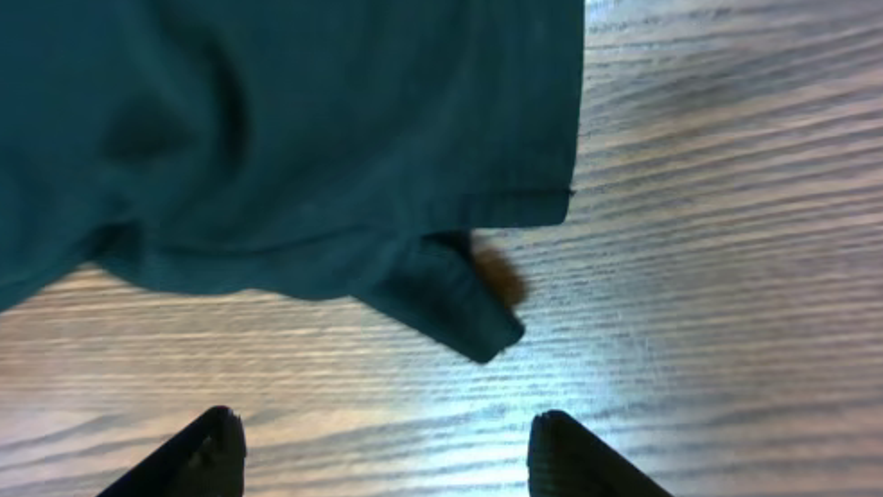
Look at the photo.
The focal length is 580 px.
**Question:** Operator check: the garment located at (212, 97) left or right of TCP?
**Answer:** Easy: left.

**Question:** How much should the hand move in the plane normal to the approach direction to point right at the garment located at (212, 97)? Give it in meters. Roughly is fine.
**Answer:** Go 0.05 meters to the left and 0.03 meters up.

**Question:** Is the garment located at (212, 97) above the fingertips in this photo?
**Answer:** Yes.

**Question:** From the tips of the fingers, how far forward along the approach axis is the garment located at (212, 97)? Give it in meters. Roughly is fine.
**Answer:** The garment located at (212, 97): 0.10 meters.

